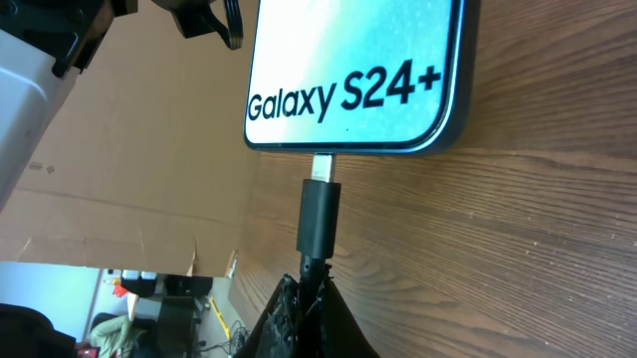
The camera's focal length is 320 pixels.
Q1. How far away from the viewer does point (125, 306) sit in metres? Roughly is fine. Tell me briefly.
A1. 3.51 meters, roughly.

Q2. What distance is point (610, 147) from the camera at in metres? Roughly is fine. Answer in a sentence.
A2. The camera is 0.26 meters from point (610, 147).

Q3. Who is nearer to the camera, point (397, 20) or point (377, 219)? Answer in a sentence.
A3. Point (397, 20) sits closer.

Q4. Is point (70, 158) nearer the camera than point (45, 290), or is it the reverse? Answer in a sentence.
A4. The nearer one is point (70, 158).

Q5. Along the viewing direction, how far away is point (32, 134) in metres? Roughly is fine. Tell me briefly.
A5. Somewhere near 0.18 meters.

Q6. How far apart, point to point, are point (125, 306) and point (610, 147) in metres? Roughly is fine. Tell me briefly.
A6. Roughly 4.25 meters.

Q7. Work out how far point (45, 290) is from point (70, 158). (Unit: metres) Roughly is fine. Answer in a sentence.
A7. That's roughly 3.51 meters.

